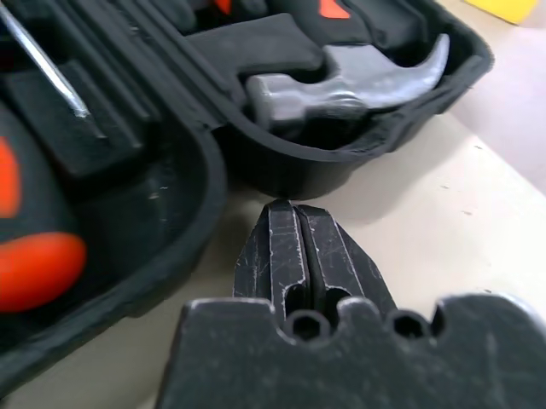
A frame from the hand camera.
### What is the range offset of the spot at pixel (518, 193) behind the spot at pixel (264, 274) (meters)? Leave out the unit.
0.075

### Distance of the spot at pixel (444, 53) from camera < 0.06m? True or false?
false

### I want the one farther from the camera, the spot at pixel (212, 292) or the spot at pixel (150, 268).
spot at pixel (212, 292)

